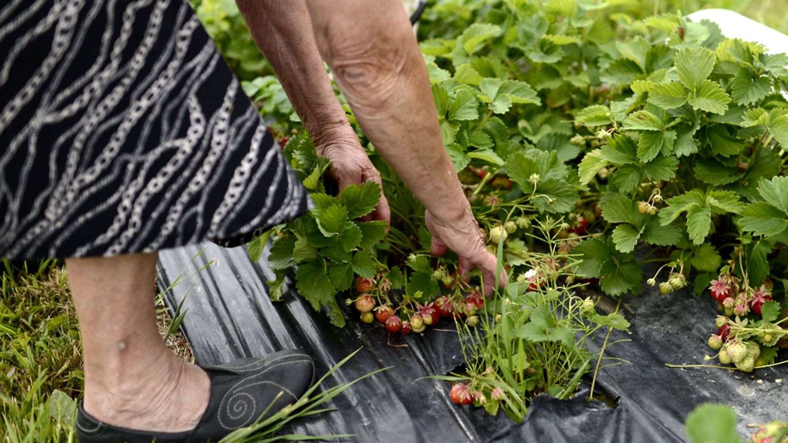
Input: Can you measure the black flat shoe at column 225, row 400 to the serrated leaf at column 506, row 94 in inches? Digits only.
Output: 19.1
Input: Report the depth value at the cluster of strawberries at column 416, row 311. In inches, please. Digits only.
Output: 42.1
Input: hey which is further back, the black flat shoe at column 225, row 400 or the serrated leaf at column 506, row 94
Output: serrated leaf
Input: The cluster of strawberries at column 416, row 311 and the point at column 84, row 57: distance in inches? Digits only.
Output: 18.0
Input: Who's farther from the camera here, the point at column 42, row 274 or the point at column 336, row 4?
Output: point at column 42, row 274
